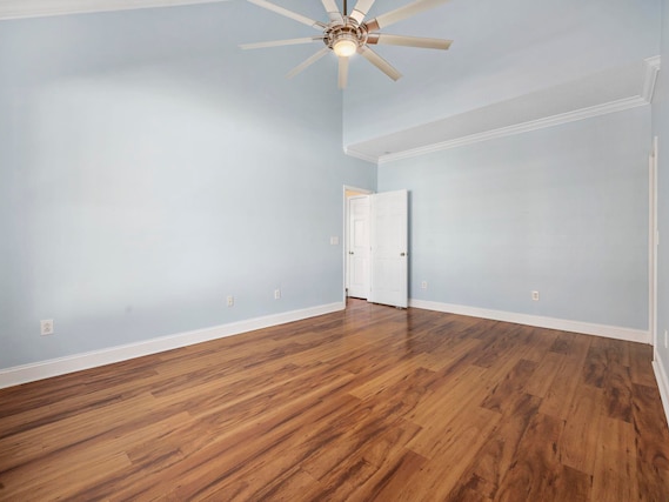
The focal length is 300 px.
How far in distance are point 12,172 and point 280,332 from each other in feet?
9.74

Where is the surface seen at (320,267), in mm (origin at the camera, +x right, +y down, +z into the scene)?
(-242, 264, 4795)

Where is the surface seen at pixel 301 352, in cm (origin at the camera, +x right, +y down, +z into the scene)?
(-36, 107, 314)

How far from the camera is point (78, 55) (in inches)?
100

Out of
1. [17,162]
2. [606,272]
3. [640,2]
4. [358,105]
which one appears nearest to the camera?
[17,162]

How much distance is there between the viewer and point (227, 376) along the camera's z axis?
2547 mm

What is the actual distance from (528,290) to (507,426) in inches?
114

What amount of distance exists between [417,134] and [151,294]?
413 cm

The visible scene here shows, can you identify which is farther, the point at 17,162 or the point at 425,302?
the point at 425,302

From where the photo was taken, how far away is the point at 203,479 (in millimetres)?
1424

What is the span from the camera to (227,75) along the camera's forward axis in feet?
11.8

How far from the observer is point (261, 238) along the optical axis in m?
3.98

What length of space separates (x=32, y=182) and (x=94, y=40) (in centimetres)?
141

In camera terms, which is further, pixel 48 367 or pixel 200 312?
pixel 200 312

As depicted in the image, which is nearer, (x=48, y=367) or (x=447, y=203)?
(x=48, y=367)

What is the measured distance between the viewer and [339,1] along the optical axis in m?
5.54

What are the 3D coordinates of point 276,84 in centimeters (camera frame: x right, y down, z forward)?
(-82, -235, 415)

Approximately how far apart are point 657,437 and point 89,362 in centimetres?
421

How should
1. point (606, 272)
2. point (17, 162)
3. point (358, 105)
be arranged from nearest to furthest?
point (17, 162), point (606, 272), point (358, 105)

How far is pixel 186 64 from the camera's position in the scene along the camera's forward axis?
325 centimetres

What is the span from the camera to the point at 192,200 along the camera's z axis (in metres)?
3.32

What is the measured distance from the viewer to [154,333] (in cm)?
304

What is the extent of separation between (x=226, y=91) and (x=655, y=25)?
4220 millimetres
